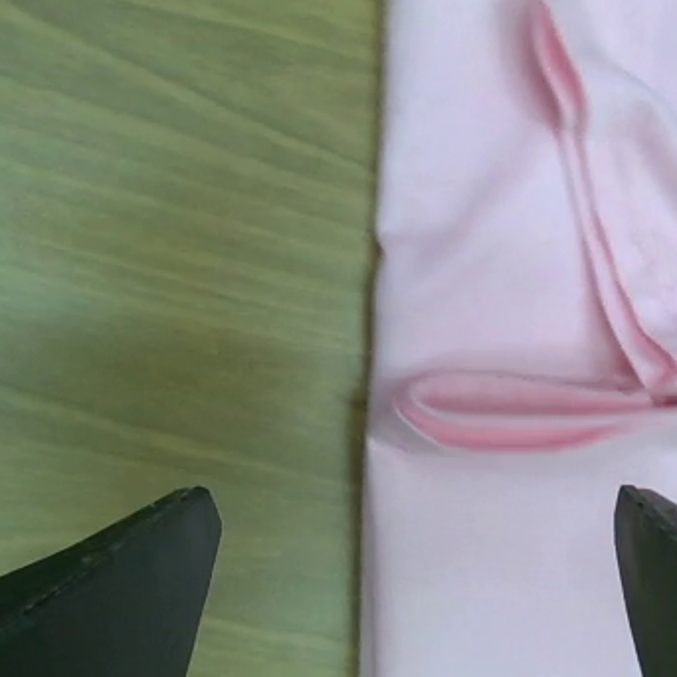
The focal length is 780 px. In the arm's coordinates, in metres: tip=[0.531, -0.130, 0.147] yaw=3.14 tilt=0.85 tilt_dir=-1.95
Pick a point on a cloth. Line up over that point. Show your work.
Cloth: at (648, 131)
Going straight down, the gripper lands at: (289, 429)
Offset right in the image ≈ 0.129 m
Offset up in the image ≈ 0.103 m
Image right, in the arm's axes = (cos(yaw), sin(yaw)) = (cos(3.14), sin(3.14)) = (-1.000, 0.002)
Image up, in the arm's axes = (-sin(yaw), cos(yaw)) = (-0.002, -1.000)
Move = offset right × image right + offset up × image up = 0.129 × (-1.000, 0.002) + 0.103 × (-0.002, -1.000) = (-0.129, -0.103) m
Target = tip + move = (0.531, -0.130) + (-0.129, -0.103) = (0.402, -0.233) m
Distance to move = √((-0.129)² + (-0.103)²) = 0.165 m
Already lined up (within 0.02 m)? 0.165 ≥ 0.02, so no
